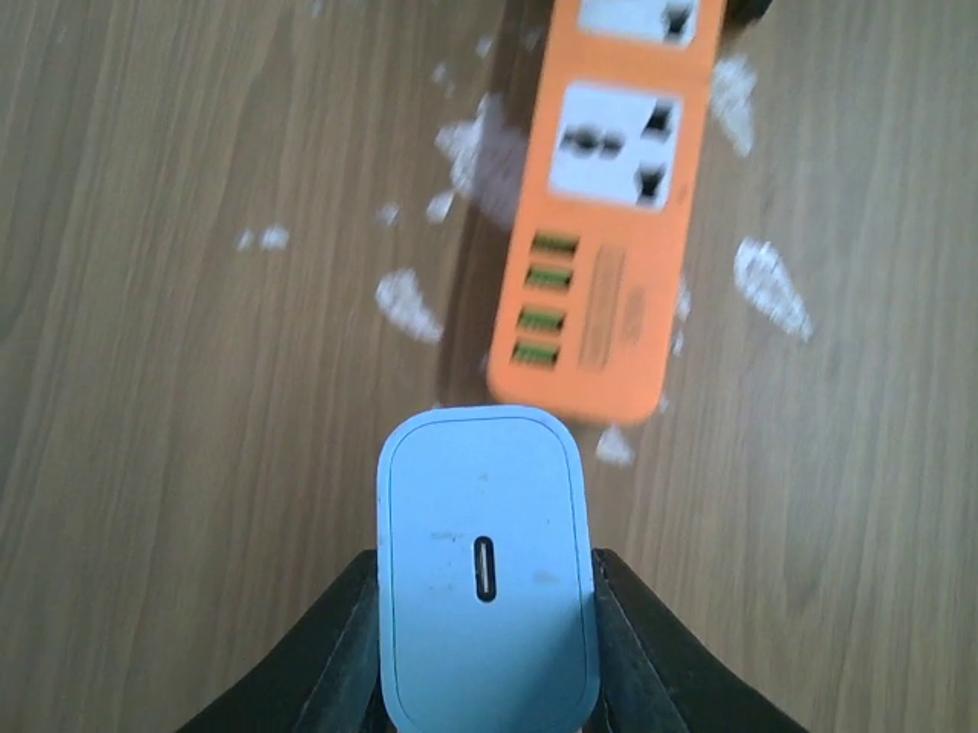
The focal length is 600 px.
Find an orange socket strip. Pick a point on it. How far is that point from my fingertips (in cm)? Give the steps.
Where the fingertips would meet: at (491, 587), depth ≈ 9.5 cm
Orange socket strip: at (582, 335), depth ≈ 16.7 cm
Forward = object depth − fingertip depth = 16.7 − 9.5 = 7.2 cm
Right of the fingertips ≈ 2.6 cm
Down from the fingertips ≈ -4.5 cm
Straight-line distance = √(forward² + right² + down²) = √(7.2² + 2.6² + (-4.5)²) = 8.9 cm
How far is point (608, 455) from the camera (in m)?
0.195
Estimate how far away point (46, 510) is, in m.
0.202
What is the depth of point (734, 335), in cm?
19.6
